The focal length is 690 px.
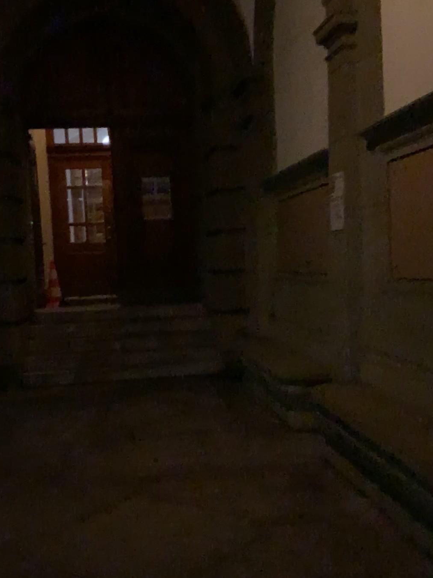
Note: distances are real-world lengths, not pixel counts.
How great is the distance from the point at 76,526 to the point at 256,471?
128cm

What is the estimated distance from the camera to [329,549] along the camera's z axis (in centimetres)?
332

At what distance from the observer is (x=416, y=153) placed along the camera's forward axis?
4.15 metres

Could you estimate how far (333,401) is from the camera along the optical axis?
14.0 ft

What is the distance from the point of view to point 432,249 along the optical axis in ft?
13.3

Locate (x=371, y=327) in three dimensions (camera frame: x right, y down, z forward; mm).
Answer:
(1088, 269, 4876)

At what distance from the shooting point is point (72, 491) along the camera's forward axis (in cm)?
425

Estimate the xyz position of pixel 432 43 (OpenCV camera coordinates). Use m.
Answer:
(1.21, -1.37, 3.93)

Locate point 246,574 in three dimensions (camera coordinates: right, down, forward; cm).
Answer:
(13, 129, 309)

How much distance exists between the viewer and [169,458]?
189 inches

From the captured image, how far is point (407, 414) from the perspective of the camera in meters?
3.90

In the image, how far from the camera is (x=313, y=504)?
389 centimetres

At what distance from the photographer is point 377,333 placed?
4786 mm
